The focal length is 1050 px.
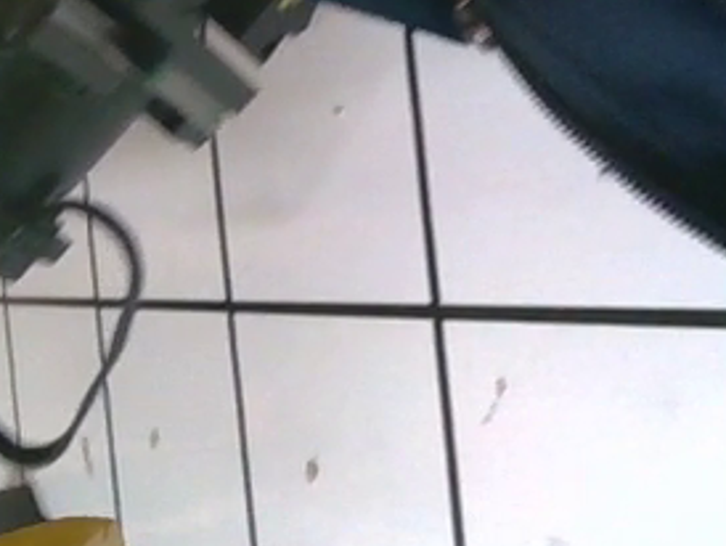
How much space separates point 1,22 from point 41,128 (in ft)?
0.077

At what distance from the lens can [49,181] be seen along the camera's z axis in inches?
7.89

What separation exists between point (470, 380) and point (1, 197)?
0.399ft

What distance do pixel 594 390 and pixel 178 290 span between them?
183 mm

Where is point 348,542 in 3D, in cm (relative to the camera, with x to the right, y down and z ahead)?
(-0.4, 7.7, 31.1)

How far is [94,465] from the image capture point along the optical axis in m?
0.444

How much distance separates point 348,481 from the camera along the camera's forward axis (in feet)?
1.010

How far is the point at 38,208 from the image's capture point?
205 mm

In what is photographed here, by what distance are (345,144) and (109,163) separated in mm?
147

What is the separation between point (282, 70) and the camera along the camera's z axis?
1.013 ft

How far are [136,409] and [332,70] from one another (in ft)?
0.582

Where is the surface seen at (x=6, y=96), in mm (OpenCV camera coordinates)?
(-62, -31, 185)

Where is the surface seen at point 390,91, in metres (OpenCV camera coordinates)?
(0.007, -0.048, 0.272)

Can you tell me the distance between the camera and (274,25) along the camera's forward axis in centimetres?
23.9

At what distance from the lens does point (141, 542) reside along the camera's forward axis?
419 millimetres

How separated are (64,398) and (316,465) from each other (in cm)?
18.2

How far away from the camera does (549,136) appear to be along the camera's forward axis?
0.760ft

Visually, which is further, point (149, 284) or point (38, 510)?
point (38, 510)

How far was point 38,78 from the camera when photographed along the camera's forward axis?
0.185 metres
